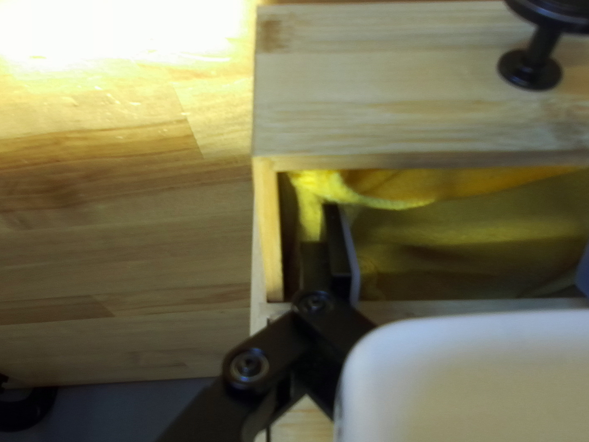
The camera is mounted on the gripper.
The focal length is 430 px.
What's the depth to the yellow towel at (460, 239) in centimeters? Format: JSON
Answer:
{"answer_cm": 17.3}
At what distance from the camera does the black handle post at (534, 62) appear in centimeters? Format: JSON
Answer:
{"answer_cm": 11.9}
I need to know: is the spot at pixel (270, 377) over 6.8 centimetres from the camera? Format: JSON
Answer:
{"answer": true}
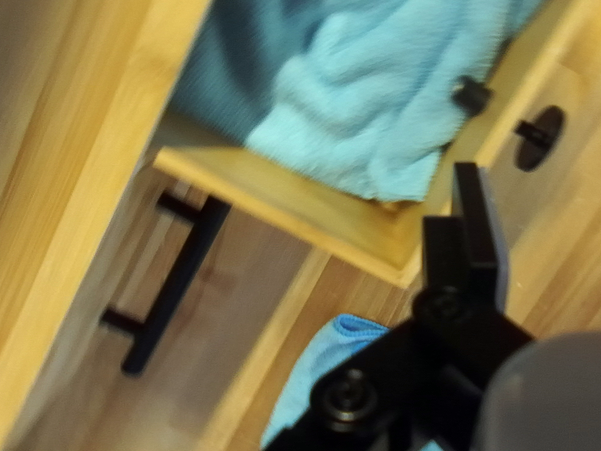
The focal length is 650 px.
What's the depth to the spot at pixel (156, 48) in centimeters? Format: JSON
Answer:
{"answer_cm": 22.0}
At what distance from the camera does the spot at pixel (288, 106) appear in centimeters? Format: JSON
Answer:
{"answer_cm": 27.6}
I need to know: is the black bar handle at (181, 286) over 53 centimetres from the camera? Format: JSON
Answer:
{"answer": false}
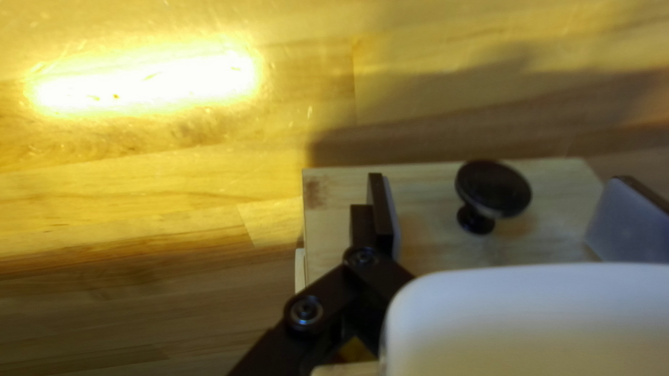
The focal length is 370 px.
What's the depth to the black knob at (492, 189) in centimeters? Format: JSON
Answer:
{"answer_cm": 14.9}
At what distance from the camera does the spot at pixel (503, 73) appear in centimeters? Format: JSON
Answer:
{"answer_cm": 17.0}
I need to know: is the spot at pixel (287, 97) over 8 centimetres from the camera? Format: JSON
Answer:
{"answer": true}
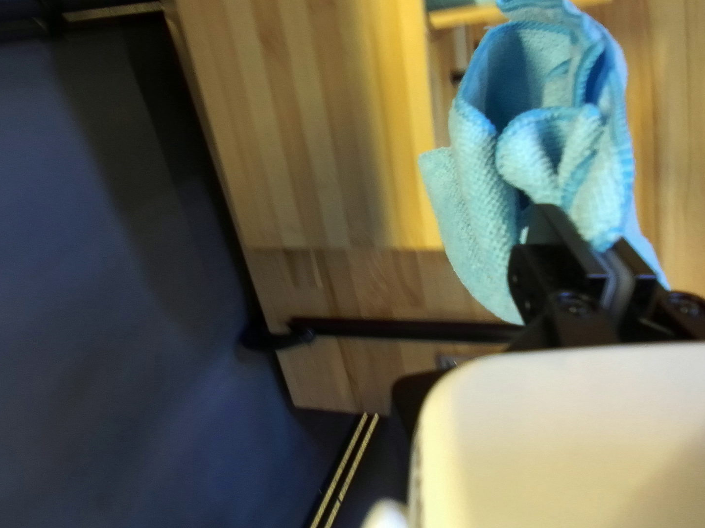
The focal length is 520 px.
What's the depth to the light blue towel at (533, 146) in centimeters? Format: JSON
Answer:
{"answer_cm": 14.1}
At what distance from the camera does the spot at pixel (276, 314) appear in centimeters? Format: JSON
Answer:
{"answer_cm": 74.4}
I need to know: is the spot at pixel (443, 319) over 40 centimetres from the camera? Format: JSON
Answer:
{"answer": true}
